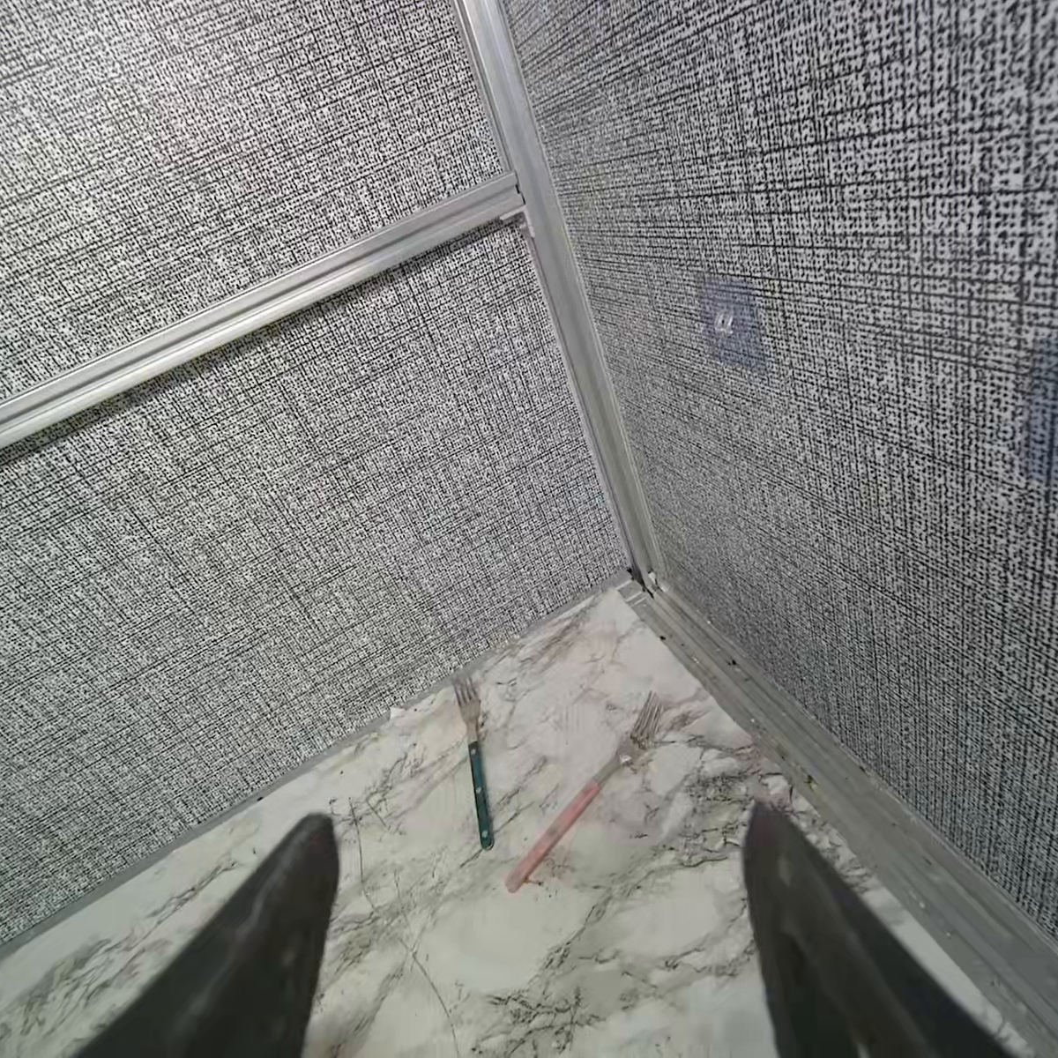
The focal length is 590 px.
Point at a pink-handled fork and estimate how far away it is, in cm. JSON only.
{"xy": [637, 740], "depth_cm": 60.8}
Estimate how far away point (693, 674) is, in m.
0.649
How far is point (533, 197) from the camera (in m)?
0.614
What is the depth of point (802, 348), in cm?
37.7
